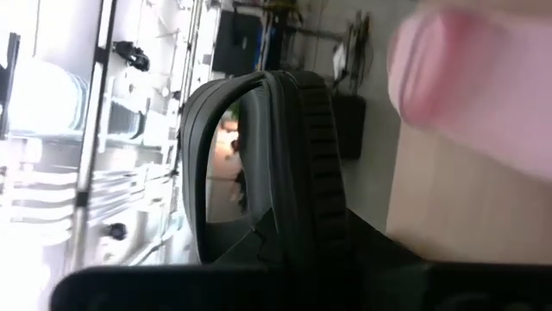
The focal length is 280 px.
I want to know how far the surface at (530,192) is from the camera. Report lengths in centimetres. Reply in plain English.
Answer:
The surface at (530,192) has a depth from the camera of 19.0 cm.
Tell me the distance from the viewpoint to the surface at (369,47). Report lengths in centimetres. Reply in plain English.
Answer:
The surface at (369,47) lies at roughly 266.0 cm from the camera.
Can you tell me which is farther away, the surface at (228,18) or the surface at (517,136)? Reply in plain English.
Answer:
Of the surface at (228,18) and the surface at (517,136), the more remote from the camera is the surface at (228,18).
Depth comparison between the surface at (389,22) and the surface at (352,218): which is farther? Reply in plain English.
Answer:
Between the surface at (389,22) and the surface at (352,218), the object deeper in the scene is the surface at (389,22).
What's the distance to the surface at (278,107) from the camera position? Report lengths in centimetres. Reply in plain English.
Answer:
The camera sees the surface at (278,107) at a depth of 8.0 cm.
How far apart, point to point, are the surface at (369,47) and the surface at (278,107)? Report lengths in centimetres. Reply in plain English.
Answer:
The segment joining the surface at (369,47) and the surface at (278,107) has a length of 291.3 cm.
